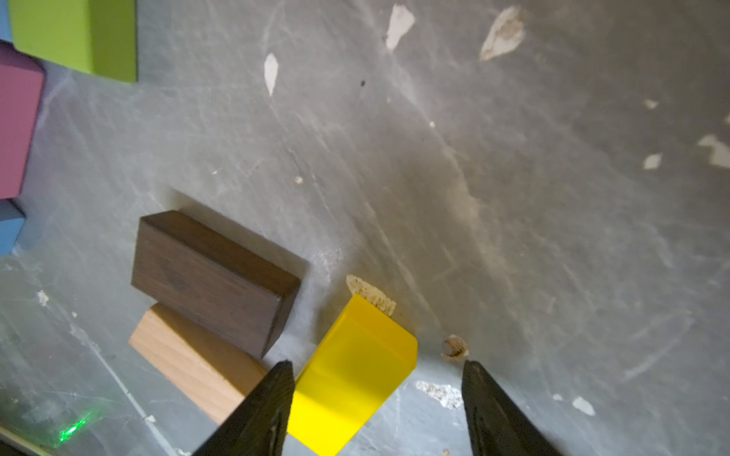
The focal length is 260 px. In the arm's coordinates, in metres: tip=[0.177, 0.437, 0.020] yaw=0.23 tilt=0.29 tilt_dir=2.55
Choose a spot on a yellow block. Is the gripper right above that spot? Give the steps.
Yellow block: at (356, 374)
Spot straight below the gripper: (374, 375)
Gap right in the picture: about -0.006 m
Gap up in the picture: about 0.005 m
Picture right, in the arm's axes = (cos(yaw), sin(yaw)) = (cos(0.23), sin(0.23)) = (0.974, 0.228)
Picture up, in the arm's axes = (-sin(yaw), cos(yaw)) = (-0.228, 0.974)
Move = gap right * picture right + gap up * picture up = -0.006 * (0.974, 0.228) + 0.005 * (-0.228, 0.974) = (-0.007, 0.004) m
New position = tip + move = (0.177, 0.437) + (-0.007, 0.004) = (0.170, 0.441) m
Distance to move = sqrt((-0.007)^2 + 0.004^2) = 0.008 m
Lined up (within 0.02 m)? 0.008 < 0.02, so yes
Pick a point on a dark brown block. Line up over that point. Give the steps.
Dark brown block: at (213, 276)
Spot straight below the gripper: (374, 375)
Gap right in the picture: about -0.058 m
Gap up in the picture: about 0.035 m
Picture right, in the arm's axes = (cos(yaw), sin(yaw)) = (cos(0.23), sin(0.23)) = (0.974, 0.228)
Picture up, in the arm's axes = (-sin(yaw), cos(yaw)) = (-0.228, 0.974)
Move = gap right * picture right + gap up * picture up = -0.058 * (0.974, 0.228) + 0.035 * (-0.228, 0.974) = (-0.064, 0.021) m
New position = tip + move = (0.177, 0.437) + (-0.064, 0.021) = (0.113, 0.458) m
Distance to move = sqrt((-0.064)^2 + 0.021^2) = 0.067 m
Lined up already (within 0.02 m)? 0.067 >= 0.02, so no
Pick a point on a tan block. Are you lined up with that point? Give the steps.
Tan block: at (189, 360)
Spot straight below the gripper: (374, 375)
Gap right in the picture: about -0.076 m
Gap up in the picture: about -0.002 m
Picture right, in the arm's axes = (cos(yaw), sin(yaw)) = (cos(0.23), sin(0.23)) = (0.974, 0.228)
Picture up, in the arm's axes = (-sin(yaw), cos(yaw)) = (-0.228, 0.974)
Move = gap right * picture right + gap up * picture up = -0.076 * (0.974, 0.228) + (-0.002) * (-0.228, 0.974) = (-0.074, -0.019) m
New position = tip + move = (0.177, 0.437) + (-0.074, -0.019) = (0.103, 0.418) m
Distance to move = sqrt((-0.074)^2 + (-0.019)^2) = 0.076 m
Lined up (within 0.02 m)? 0.076 >= 0.02, so no
